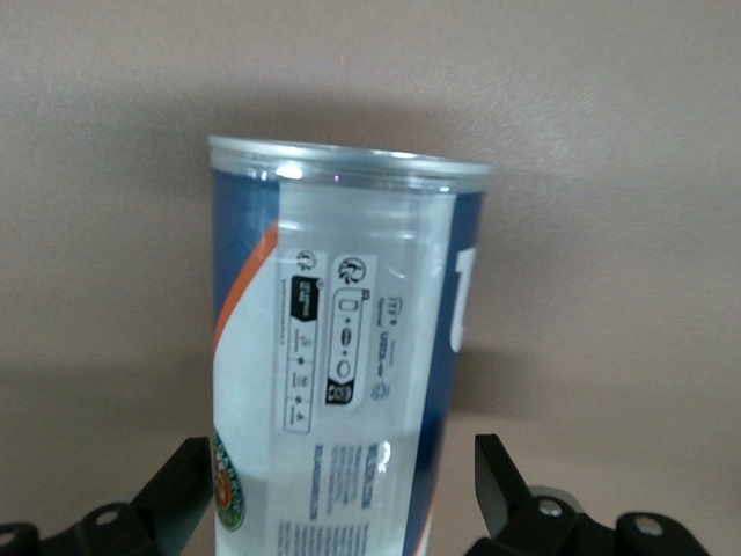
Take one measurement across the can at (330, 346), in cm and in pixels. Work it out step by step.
Real span ≈ 6.8 cm
Edges: (214, 346), (460, 346)
Apparent span = 460 − 214 = 246 px
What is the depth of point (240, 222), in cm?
10.2
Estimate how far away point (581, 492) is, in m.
0.19
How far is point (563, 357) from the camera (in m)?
0.17
